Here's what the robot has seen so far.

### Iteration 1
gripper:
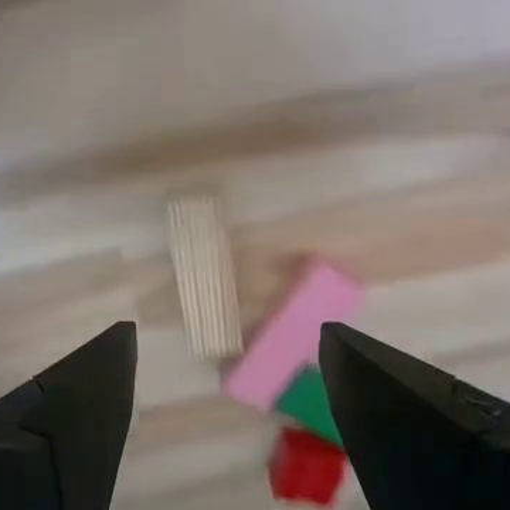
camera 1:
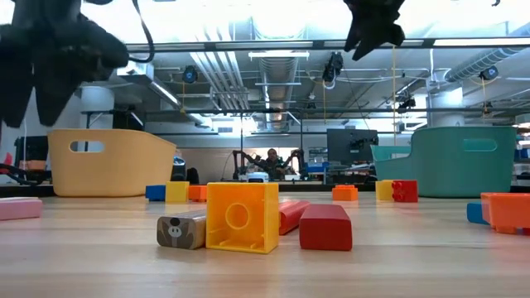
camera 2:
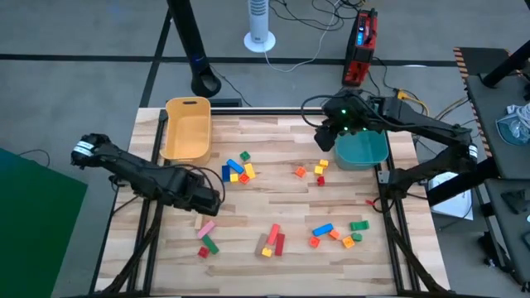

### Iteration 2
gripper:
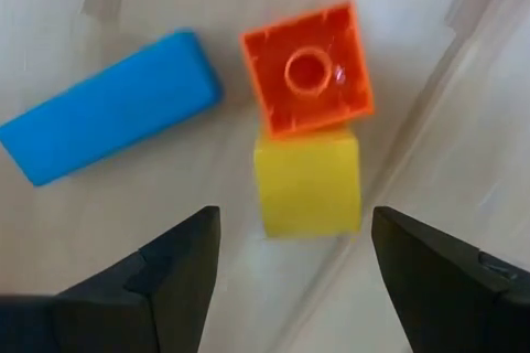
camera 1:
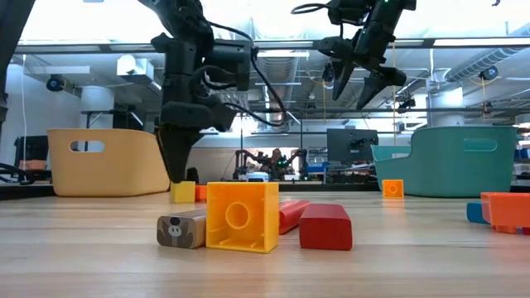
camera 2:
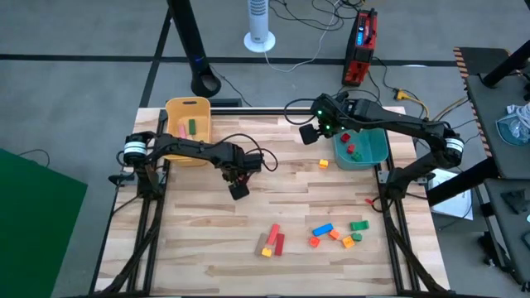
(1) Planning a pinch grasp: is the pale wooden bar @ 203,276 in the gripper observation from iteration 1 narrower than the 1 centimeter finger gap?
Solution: No
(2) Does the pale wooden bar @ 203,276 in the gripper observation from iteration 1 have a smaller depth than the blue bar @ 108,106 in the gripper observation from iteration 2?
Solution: No
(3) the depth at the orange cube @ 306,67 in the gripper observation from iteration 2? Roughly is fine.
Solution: Approx. 10 centimeters
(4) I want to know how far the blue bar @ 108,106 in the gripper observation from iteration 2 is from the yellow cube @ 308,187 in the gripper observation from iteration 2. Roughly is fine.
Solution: Approx. 7 centimeters
